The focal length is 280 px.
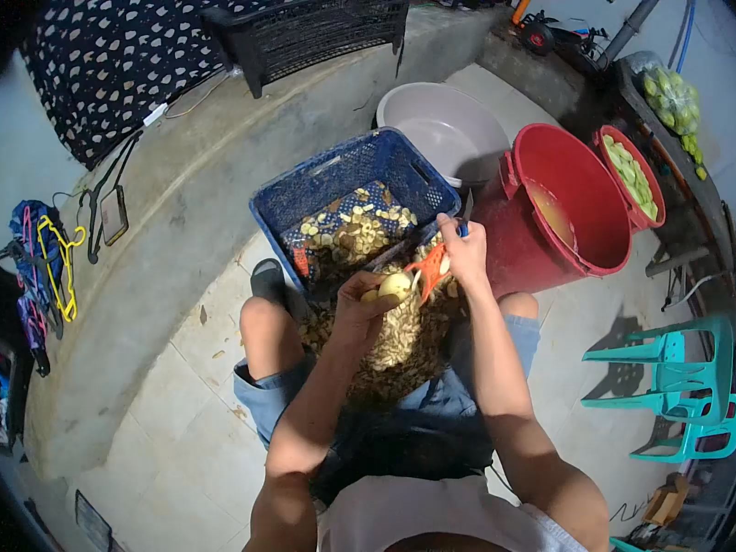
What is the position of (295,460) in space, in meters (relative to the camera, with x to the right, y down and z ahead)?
(-0.106, 0.259, 0.328)

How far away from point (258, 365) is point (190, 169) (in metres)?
0.467

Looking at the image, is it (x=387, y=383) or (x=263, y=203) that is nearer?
(x=263, y=203)

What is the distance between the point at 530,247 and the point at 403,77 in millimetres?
884

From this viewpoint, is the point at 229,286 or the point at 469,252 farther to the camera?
the point at 229,286

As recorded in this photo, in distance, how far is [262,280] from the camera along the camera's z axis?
2.946 ft

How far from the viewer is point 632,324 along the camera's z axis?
1.085 meters

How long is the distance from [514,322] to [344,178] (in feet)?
2.346

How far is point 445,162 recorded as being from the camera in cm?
116.8

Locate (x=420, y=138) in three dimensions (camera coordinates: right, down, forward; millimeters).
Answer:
(234, -630, 1169)

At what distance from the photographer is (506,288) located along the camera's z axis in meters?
0.789

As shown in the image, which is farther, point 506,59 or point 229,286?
point 506,59

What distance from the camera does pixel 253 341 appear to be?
40.6 cm

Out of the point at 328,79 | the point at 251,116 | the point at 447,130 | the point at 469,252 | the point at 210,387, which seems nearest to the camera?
the point at 469,252

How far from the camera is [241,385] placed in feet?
1.288

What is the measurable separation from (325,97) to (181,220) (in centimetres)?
53.9

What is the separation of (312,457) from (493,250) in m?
0.673

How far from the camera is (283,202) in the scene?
2.675 ft

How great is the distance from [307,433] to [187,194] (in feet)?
1.913

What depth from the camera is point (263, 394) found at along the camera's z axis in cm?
39.0

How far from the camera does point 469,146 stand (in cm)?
113.3

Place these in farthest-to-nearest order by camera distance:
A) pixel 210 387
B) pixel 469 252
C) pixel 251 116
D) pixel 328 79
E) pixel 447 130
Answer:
pixel 447 130 → pixel 210 387 → pixel 328 79 → pixel 251 116 → pixel 469 252

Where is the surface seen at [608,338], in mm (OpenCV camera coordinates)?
(1221, 330, 1028)
